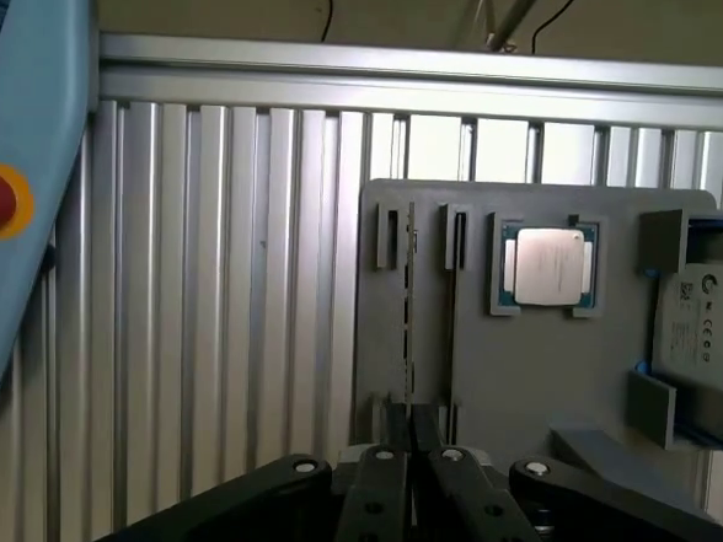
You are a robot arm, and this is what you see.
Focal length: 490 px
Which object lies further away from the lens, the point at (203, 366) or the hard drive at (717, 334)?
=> point at (203, 366)
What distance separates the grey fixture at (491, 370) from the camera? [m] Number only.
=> 0.280
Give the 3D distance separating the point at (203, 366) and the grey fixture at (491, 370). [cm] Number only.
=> 16.9
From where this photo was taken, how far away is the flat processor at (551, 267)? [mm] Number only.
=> 264
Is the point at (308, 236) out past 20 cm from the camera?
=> yes
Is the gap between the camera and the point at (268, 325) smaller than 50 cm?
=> yes
